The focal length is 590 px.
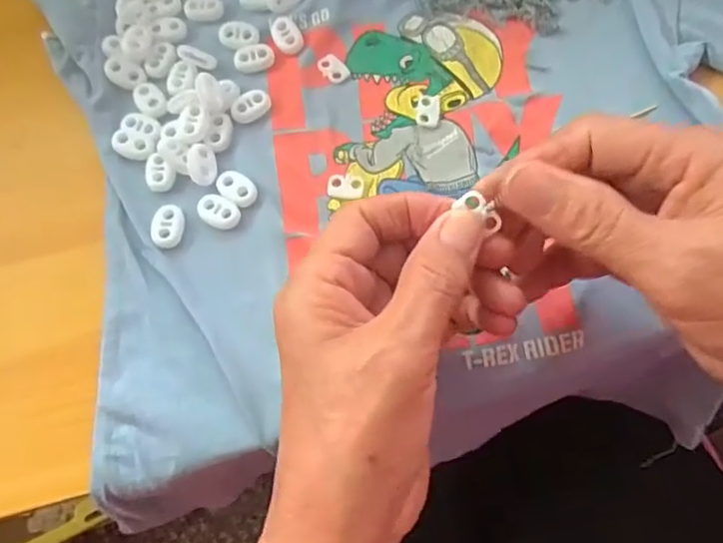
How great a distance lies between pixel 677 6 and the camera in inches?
12.94

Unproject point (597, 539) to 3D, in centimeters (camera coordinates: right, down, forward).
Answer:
(14.7, 16.7, 36.9)

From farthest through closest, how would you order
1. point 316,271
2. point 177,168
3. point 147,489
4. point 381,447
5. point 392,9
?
point 392,9 > point 177,168 > point 147,489 > point 316,271 > point 381,447

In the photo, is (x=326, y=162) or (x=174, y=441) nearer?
(x=174, y=441)

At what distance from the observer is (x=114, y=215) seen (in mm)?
303

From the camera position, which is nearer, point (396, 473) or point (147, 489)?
point (396, 473)

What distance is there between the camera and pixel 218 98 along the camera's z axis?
0.312 m

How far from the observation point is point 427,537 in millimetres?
387

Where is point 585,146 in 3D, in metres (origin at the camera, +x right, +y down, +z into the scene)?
(0.079, -0.044, 0.208)

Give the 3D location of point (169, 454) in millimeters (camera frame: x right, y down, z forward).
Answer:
(-86, 82, 265)

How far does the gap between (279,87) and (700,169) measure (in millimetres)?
215

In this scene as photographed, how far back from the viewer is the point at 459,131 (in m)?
0.314

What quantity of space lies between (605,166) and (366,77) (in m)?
0.160

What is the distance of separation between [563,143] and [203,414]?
0.191 metres

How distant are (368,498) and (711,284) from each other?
0.407 ft

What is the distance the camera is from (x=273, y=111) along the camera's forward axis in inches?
12.68

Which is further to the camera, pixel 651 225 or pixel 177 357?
pixel 177 357

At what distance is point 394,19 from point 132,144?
16.1 centimetres

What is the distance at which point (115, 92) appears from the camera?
0.326 metres

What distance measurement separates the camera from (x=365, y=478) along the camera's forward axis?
0.602 ft

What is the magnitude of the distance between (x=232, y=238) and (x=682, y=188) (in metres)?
0.200

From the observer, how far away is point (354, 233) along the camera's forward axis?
221 millimetres

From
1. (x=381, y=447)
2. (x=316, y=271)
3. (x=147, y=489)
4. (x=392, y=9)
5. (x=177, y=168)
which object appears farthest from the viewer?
(x=392, y=9)
